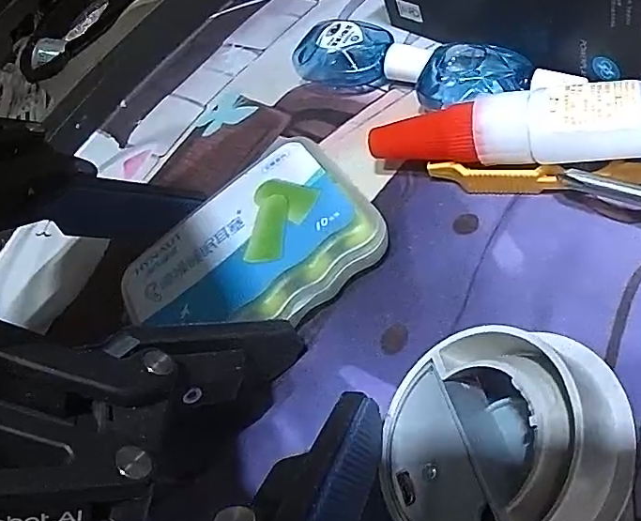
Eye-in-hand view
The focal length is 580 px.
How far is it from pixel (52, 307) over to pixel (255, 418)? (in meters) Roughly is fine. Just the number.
0.11
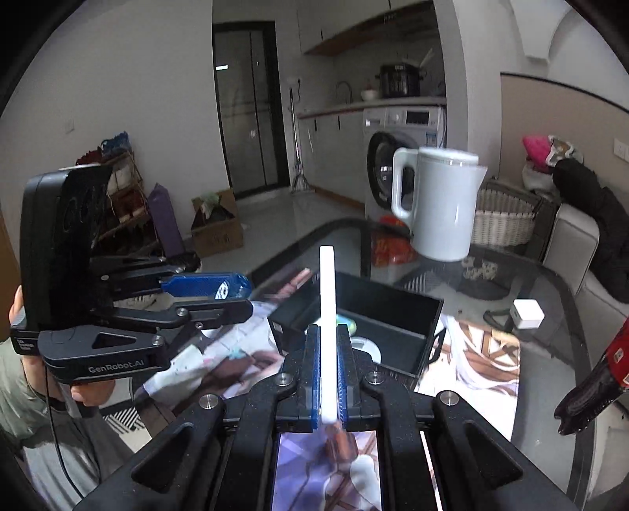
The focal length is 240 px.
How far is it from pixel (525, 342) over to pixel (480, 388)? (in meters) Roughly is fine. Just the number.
0.13
